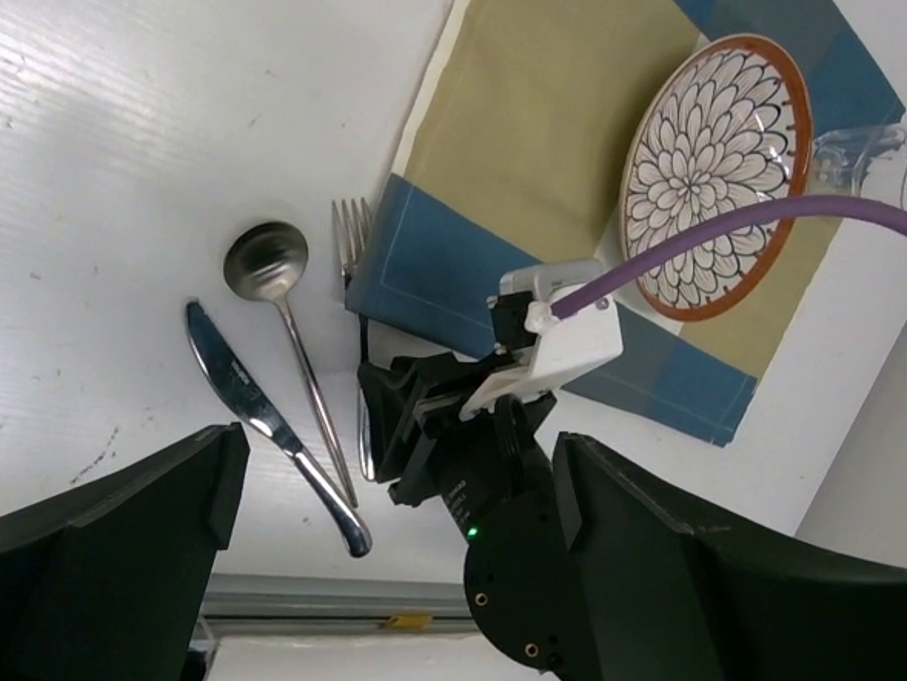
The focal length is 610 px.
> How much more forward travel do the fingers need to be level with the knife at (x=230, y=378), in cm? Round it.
About 14 centimeters, forward only.
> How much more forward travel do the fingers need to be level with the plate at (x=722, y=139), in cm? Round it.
About 36 centimeters, forward only.
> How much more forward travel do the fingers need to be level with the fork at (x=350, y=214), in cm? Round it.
About 22 centimeters, forward only.
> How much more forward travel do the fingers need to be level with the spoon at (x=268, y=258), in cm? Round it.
About 17 centimeters, forward only.
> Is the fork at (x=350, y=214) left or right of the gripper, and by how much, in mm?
Roughly 37 millimeters left.
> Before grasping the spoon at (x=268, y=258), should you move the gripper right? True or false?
false
